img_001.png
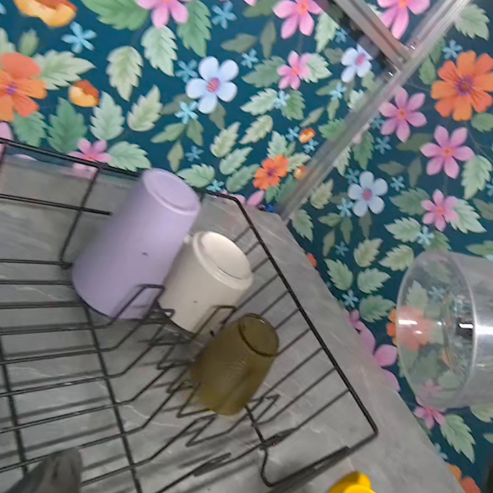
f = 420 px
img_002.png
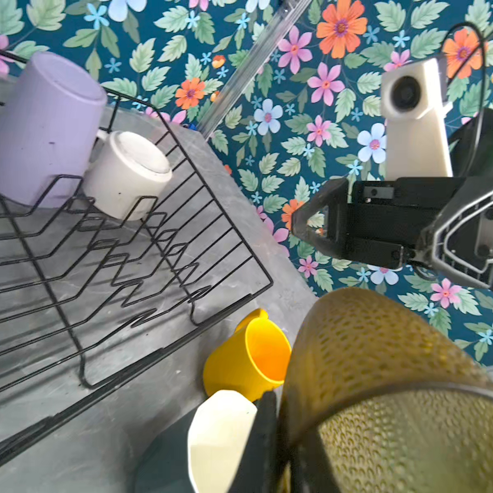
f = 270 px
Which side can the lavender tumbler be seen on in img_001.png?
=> Left
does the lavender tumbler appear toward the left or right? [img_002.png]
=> Left
